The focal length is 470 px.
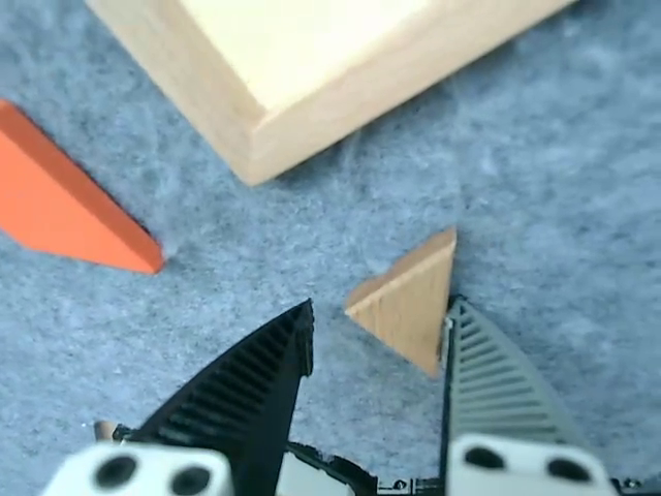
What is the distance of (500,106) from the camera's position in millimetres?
85

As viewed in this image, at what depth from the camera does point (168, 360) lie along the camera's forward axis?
148 millimetres

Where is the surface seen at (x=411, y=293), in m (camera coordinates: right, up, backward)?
(0.019, -0.010, -0.107)

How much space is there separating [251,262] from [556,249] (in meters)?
0.072

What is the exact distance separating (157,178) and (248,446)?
6.2cm

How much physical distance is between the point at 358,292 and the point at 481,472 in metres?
0.054

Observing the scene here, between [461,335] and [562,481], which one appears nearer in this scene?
[562,481]

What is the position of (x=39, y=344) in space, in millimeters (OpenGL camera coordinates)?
(-96, -32, -155)

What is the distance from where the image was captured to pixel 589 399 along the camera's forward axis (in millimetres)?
133

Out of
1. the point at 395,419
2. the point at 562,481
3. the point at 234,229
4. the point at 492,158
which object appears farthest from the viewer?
the point at 395,419

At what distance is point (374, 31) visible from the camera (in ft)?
0.258

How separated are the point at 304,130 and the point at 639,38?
0.057 m

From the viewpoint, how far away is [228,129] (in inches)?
3.44

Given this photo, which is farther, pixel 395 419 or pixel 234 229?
pixel 395 419

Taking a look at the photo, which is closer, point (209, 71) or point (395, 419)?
point (209, 71)

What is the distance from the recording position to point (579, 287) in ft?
0.356

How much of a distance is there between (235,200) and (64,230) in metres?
0.041

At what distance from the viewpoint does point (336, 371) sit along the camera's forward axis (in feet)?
0.468

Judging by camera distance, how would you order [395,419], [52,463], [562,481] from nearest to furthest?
[562,481] → [395,419] → [52,463]

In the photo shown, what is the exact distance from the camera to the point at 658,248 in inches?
3.88

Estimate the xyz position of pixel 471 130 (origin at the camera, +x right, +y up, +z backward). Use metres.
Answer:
(0.027, 0.022, -0.089)

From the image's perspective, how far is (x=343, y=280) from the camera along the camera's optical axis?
119 mm

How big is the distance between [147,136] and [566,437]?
0.099 m
